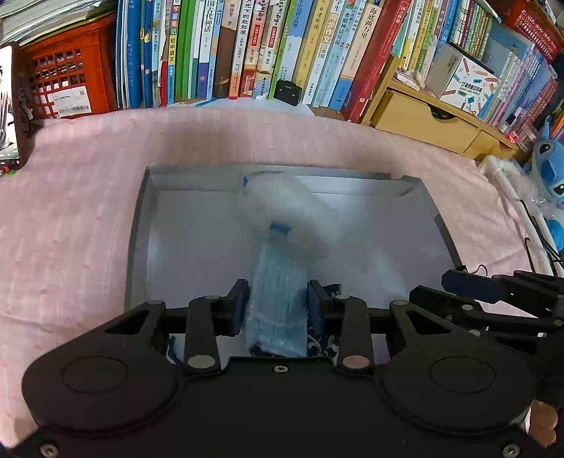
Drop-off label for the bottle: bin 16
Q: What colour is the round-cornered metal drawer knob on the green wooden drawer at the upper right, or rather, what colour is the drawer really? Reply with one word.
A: Yellow
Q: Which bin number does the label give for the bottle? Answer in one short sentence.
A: The label says bin 16.
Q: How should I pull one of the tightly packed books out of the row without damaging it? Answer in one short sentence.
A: Grip it by both sides of the spine and ease it out gently, rather than tugging on the top edge.
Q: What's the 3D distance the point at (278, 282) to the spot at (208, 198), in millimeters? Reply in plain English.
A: It comes to 127mm.
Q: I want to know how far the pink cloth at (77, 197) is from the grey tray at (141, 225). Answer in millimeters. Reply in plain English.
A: Estimated: 102mm.
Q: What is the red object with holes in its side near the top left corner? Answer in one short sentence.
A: It is a plastic basket.
